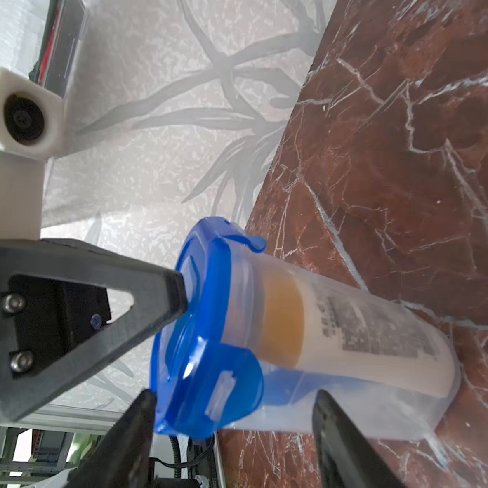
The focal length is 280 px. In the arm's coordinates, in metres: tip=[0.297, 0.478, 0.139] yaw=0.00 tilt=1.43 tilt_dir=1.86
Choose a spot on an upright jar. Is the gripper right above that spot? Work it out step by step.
Upright jar: pixel (358, 348)
Going straight down, the gripper lands at: (472, 445)
Gap right in the image ≈ 0.012 m, ignoring height (the point only appears left of the landing spot because of the viewpoint)
Gap up in the image ≈ 0.024 m
Image right, in the arm's axes = (cos(yaw), sin(yaw)) = (cos(0.00), sin(0.00)) = (1.000, 0.000)
Image up, in the arm's axes = (-sin(yaw), cos(yaw)) = (0.000, 1.000)
Move = gap right · image right + gap up · image up = 0.012 · (1.000, 0.000) + 0.024 · (0.000, 1.000) = (0.012, 0.024) m
Target = tip + move = (0.297, 0.478) + (0.012, 0.024) = (0.309, 0.502) m
Distance to move = √(0.012² + 0.024²) = 0.027 m
Lined up (within 0.02 m)? 0.027 ≥ 0.02, so no
